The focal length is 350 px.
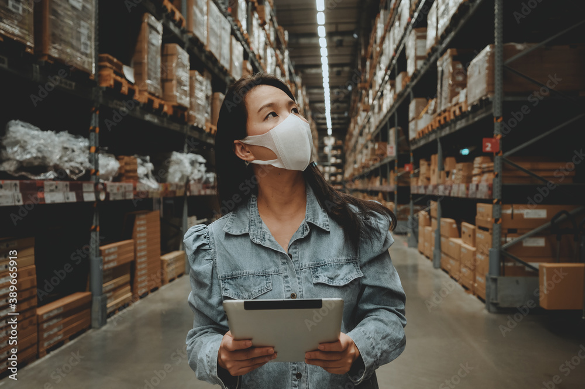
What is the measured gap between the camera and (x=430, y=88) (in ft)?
23.4

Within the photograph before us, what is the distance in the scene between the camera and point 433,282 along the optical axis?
4.57m

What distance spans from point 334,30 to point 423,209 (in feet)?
26.9

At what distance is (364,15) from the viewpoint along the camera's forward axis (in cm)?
1154

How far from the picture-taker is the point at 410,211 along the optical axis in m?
7.34

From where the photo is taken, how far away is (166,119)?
4.29 m

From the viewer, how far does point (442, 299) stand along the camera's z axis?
3861 millimetres

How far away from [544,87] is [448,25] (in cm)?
152

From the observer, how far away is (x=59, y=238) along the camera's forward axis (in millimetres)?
3068

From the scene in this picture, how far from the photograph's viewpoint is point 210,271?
1.07 m

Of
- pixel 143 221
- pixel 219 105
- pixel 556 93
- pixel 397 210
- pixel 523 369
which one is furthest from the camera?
pixel 397 210

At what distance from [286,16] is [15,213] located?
11214 millimetres

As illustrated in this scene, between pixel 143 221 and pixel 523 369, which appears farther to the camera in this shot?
pixel 143 221

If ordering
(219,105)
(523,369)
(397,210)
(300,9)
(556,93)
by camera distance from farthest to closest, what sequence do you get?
(300,9) → (397,210) → (219,105) → (556,93) → (523,369)

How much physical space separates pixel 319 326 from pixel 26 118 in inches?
145

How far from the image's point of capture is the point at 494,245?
344cm

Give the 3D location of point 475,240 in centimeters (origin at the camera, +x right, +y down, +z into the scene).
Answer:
(210, 52, 405)

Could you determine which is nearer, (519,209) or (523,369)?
(523,369)

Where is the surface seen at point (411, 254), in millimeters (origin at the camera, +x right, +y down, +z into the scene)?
(2224, 1115, 6621)

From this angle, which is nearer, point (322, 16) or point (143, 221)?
point (143, 221)

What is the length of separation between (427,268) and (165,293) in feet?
12.4

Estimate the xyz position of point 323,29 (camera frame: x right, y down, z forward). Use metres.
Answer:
(0.86, -4.60, 9.88)

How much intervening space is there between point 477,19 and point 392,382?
4.12 meters
